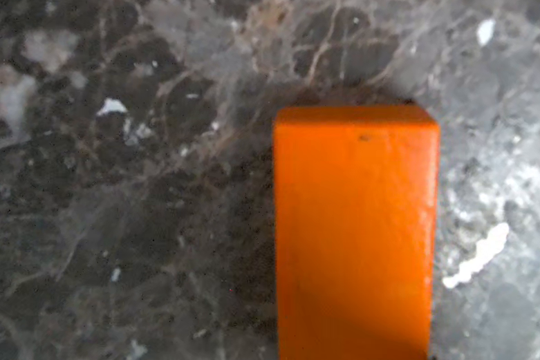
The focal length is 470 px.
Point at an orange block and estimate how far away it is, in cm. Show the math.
Pixel: (355, 157)
Opposite edges: (278, 326), (429, 326)
Size in pixels = 429 - 278 = 151 px
Real size ≈ 2.8 cm
Distance from the camera = focal length · real size / size in pixels = 470 · 2.8 / 151 = 8.7 cm
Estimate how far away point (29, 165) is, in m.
0.10
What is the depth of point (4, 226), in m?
0.10
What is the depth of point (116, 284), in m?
0.10
